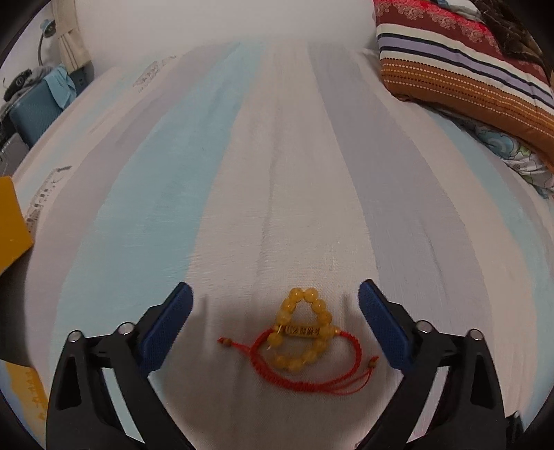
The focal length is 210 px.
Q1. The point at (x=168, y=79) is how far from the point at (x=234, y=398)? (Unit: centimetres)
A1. 67.3 centimeters.

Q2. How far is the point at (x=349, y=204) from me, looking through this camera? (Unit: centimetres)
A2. 19.3 centimeters.

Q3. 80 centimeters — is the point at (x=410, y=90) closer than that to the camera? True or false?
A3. True.

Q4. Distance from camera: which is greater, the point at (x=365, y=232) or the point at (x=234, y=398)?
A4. The point at (x=365, y=232).

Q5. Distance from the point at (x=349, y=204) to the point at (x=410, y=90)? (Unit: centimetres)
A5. 45.4 centimeters.

